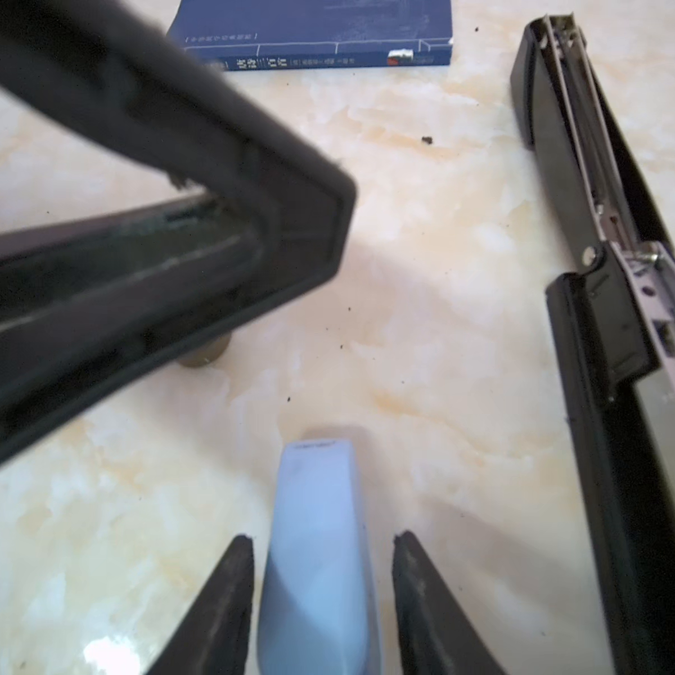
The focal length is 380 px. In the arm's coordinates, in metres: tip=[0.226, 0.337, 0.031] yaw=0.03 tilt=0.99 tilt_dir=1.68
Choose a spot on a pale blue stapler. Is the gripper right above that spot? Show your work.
Pale blue stapler: at (315, 491)
Spot straight below the gripper: (316, 553)
Offset right in the image ≈ 0.000 m
Offset up in the image ≈ 0.013 m
Image right, in the arm's axes = (cos(yaw), sin(yaw)) = (cos(0.03), sin(0.03)) = (1.000, 0.030)
Image up, in the arm's axes = (-sin(yaw), cos(yaw)) = (-0.030, 1.000)
Move = offset right × image right + offset up × image up = 0.000 × (1.000, 0.030) + 0.013 × (-0.030, 1.000) = (0.000, 0.013) m
Target = tip + move = (0.226, 0.337) + (0.000, 0.013) = (0.226, 0.350) m
Distance to move = √(0.000² + 0.013²) = 0.013 m
Lined up (within 0.02 m)? 0.013 < 0.02, so yes
